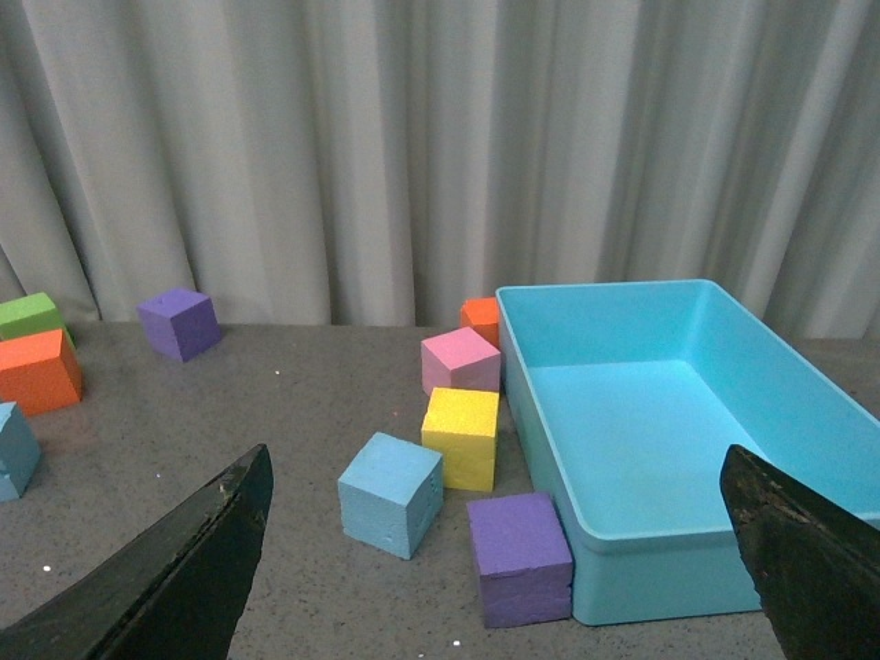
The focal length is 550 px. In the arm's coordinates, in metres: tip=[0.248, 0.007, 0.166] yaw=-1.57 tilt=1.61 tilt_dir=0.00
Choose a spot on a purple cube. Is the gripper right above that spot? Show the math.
Purple cube: at (517, 539)
Going straight down, the gripper lands: below the image
Error right in the image ≈ 0.035 m
Error up in the image ≈ 0.173 m
Image right, in the arm's axes = (cos(yaw), sin(yaw)) = (cos(-1.57), sin(-1.57)) = (0.001, -1.000)
Image up, in the arm's axes = (-sin(yaw), cos(yaw)) = (1.000, 0.001)
Move = error right · image right + error up · image up = 0.035 · (0.001, -1.000) + 0.173 · (1.000, 0.001) = (0.173, -0.035) m
Goal = tip + move = (0.248, 0.007) + (0.173, -0.035) = (0.421, -0.028) m
Distance to move = √(0.173² + (-0.035)²) = 0.177 m
Lined up (within 0.02 m)? 0.177 ≥ 0.02, so no
